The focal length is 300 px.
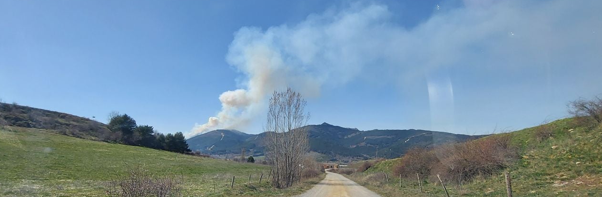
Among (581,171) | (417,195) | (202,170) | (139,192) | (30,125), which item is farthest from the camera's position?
(30,125)

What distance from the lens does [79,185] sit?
22.3 metres

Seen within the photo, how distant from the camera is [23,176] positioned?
78.2 feet

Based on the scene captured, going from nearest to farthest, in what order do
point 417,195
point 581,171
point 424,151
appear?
point 581,171
point 417,195
point 424,151

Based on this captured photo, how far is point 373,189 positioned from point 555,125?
1700cm

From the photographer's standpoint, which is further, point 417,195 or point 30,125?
point 30,125

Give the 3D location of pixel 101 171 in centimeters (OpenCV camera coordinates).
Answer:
(-2211, 805, 3306)

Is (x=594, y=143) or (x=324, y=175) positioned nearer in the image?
(x=594, y=143)

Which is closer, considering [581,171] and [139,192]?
[139,192]

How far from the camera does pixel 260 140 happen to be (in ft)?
135

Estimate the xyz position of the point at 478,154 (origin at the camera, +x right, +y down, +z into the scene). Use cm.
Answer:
(1392, 440, 2458)

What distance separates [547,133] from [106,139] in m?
84.3

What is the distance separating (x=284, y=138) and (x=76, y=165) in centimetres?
2393

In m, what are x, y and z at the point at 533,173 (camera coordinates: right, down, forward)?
(14.17, 4.61, 19.18)

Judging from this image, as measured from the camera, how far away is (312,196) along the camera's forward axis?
2103cm

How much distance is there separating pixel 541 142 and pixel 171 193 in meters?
28.4

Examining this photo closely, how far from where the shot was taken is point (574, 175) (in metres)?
16.2

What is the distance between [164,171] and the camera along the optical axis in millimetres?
39039

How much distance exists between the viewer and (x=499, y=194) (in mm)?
16661

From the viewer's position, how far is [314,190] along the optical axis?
28.1m

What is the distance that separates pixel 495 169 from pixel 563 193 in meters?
9.53

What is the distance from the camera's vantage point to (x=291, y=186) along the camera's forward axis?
31.2 meters

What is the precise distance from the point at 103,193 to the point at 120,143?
6596 centimetres
